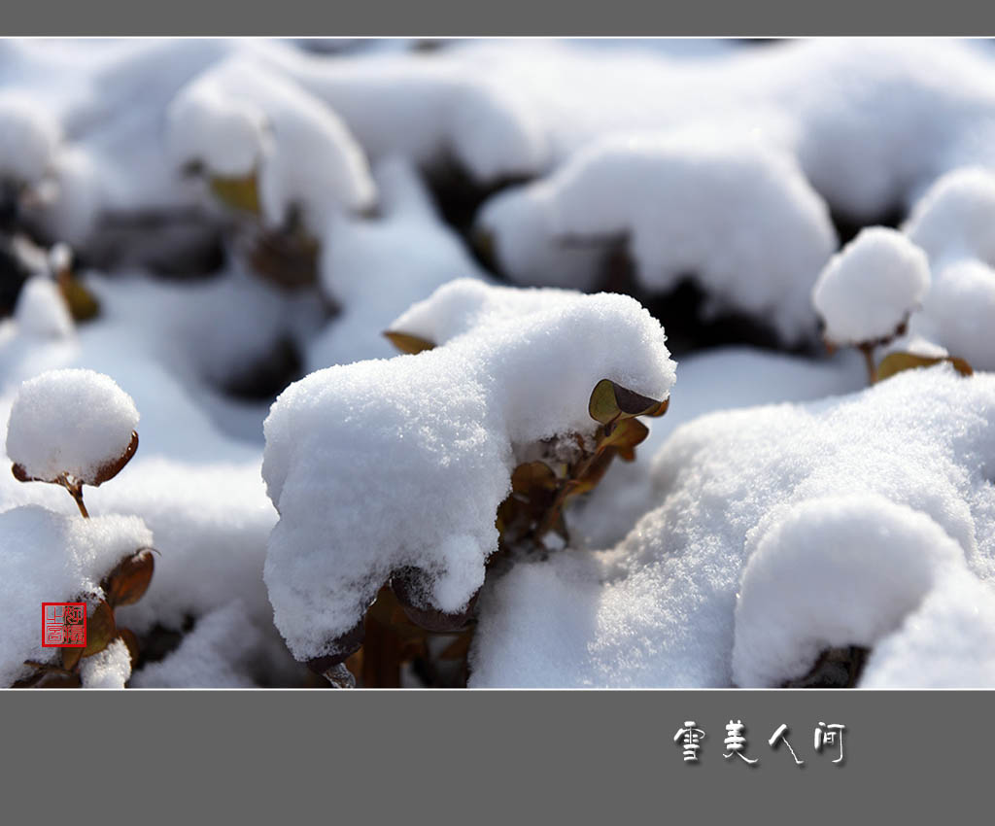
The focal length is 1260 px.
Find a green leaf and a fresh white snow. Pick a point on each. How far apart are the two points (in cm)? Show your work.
Green leaf: pixel (621, 403), depth ≈ 29.3 cm
Fresh white snow: pixel (70, 425), depth ≈ 29.7 cm
Gap in the image plane ≈ 12.9 cm
Depth gap = 29.7 − 29.3 = 0.4 cm
Total distance = √(gap in the image plane² + depth gap²) = √(12.9² + 0.4²) = 12.9 cm
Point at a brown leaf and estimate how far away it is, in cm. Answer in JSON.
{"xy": [915, 362], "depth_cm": 34.3}
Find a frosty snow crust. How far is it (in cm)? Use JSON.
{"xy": [432, 445], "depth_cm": 28.7}
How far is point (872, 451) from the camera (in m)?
0.306
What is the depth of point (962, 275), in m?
0.367
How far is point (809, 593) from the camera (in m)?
0.270
